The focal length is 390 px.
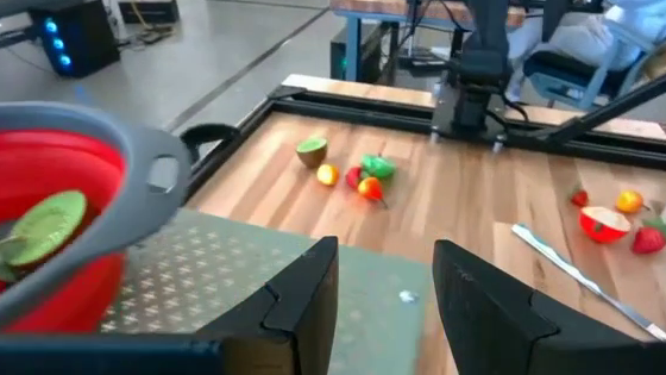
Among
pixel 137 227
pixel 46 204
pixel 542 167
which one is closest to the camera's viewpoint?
pixel 137 227

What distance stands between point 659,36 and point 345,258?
77.41 inches

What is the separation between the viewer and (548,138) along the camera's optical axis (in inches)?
24.57

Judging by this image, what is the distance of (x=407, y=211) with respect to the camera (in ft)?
1.715

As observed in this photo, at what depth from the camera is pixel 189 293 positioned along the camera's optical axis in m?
0.233

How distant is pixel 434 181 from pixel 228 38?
384.3 cm

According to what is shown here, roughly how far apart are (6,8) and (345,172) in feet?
11.637

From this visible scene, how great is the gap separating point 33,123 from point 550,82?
2.124m

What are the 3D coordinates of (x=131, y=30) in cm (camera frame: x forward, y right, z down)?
(405.5, -206.6, -161.3)

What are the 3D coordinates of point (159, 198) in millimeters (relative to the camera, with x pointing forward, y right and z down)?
(181, -80, 5)

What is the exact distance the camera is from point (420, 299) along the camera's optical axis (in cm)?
22.6

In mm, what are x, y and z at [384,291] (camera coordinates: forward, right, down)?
(231, 32, 63)

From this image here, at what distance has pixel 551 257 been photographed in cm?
44.7

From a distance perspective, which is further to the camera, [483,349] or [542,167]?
[542,167]

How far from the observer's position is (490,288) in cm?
7.3

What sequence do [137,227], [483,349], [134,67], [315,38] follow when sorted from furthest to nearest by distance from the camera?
[315,38] > [134,67] > [137,227] > [483,349]

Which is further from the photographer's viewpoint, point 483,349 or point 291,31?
point 291,31

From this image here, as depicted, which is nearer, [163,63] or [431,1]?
[431,1]

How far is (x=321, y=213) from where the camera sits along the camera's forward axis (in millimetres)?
520

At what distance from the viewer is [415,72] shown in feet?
8.578

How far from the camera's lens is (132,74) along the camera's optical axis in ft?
10.576

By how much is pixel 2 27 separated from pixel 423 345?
416.9cm

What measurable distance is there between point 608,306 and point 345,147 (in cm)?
42.6
